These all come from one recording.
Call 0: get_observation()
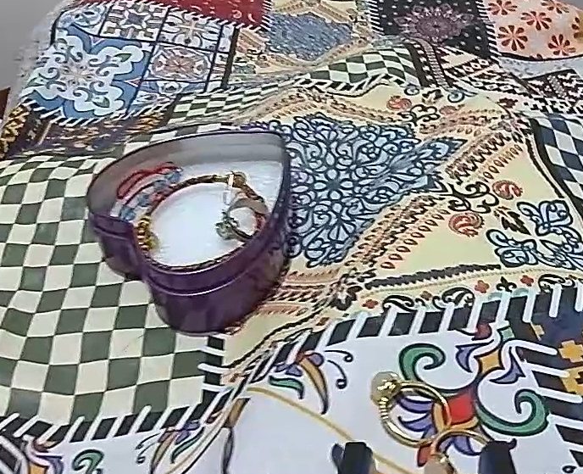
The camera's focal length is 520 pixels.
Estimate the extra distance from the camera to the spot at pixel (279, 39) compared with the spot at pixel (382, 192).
approx. 32.4 cm

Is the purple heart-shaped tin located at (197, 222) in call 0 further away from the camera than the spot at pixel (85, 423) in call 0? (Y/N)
Y

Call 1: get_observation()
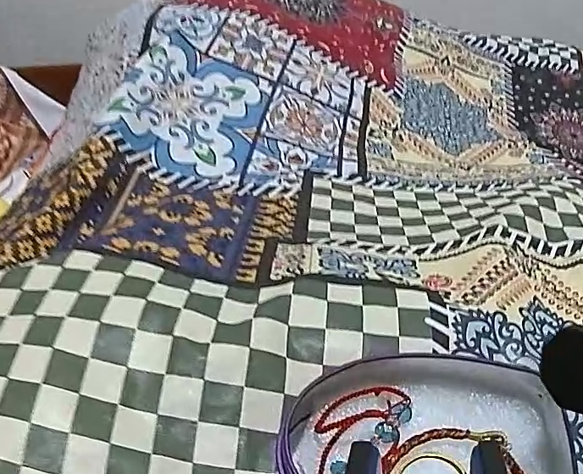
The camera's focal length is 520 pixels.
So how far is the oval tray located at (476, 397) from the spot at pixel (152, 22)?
approx. 41.3 cm

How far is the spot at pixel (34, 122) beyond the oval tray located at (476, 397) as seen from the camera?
approx. 56.5 cm

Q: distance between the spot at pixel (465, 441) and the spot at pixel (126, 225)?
approx. 19.1 cm

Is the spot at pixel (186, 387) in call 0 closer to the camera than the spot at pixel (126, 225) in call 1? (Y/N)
Y

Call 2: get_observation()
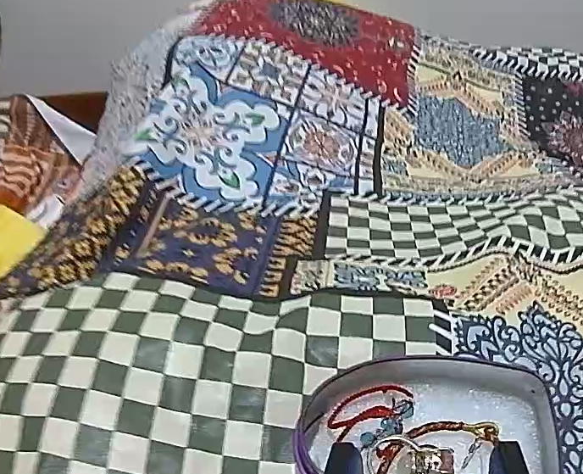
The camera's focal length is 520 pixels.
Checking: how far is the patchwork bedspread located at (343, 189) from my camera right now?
approx. 40.9 cm

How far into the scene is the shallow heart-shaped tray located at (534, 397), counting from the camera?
approx. 17.9 cm

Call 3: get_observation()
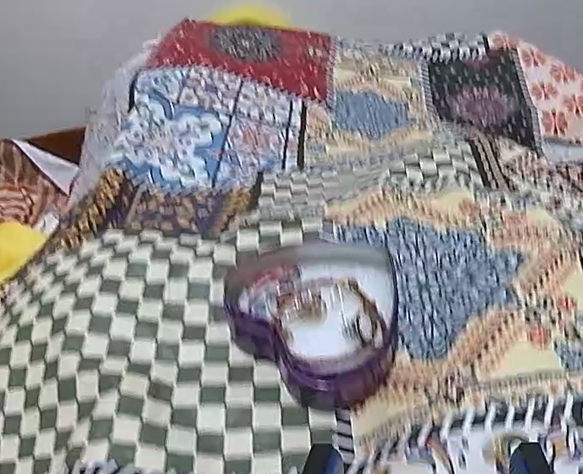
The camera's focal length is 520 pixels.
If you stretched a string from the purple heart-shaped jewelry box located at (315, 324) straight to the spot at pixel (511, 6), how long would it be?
approx. 142.4 cm

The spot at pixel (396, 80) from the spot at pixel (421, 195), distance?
approx. 37.4 cm

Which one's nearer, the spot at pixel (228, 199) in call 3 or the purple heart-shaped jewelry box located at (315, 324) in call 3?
the purple heart-shaped jewelry box located at (315, 324) in call 3

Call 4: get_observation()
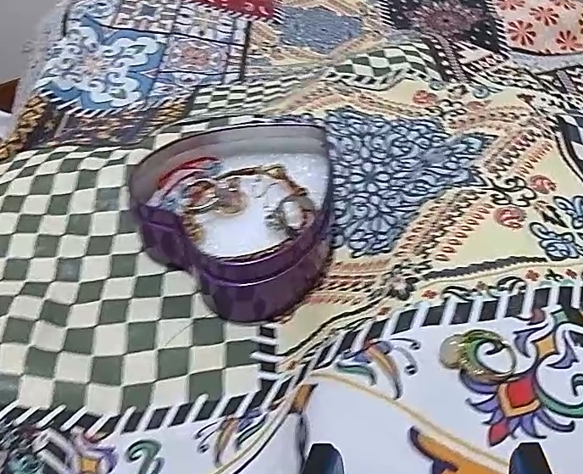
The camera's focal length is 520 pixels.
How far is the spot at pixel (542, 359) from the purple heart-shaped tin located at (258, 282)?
approx. 11.4 cm

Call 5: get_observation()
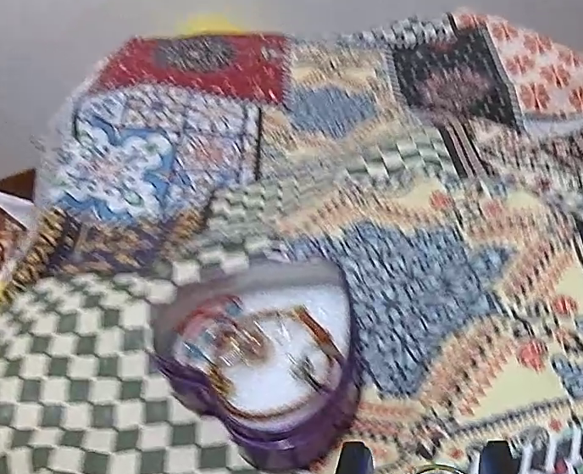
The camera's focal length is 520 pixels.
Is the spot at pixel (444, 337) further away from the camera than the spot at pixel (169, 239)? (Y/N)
N

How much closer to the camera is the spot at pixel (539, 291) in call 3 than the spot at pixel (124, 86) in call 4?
18.8 cm

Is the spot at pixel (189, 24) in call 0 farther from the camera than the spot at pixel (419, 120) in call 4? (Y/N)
Y

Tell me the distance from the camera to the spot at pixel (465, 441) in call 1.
approx. 15.6 cm

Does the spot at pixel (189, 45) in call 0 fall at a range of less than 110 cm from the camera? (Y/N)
Y

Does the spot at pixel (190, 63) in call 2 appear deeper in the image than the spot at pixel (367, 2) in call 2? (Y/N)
N

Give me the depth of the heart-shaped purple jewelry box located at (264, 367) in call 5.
approx. 23.0 cm

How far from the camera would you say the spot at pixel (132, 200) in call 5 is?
approx. 47.2 cm

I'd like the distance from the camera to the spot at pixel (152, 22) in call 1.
approx. 43.2 cm

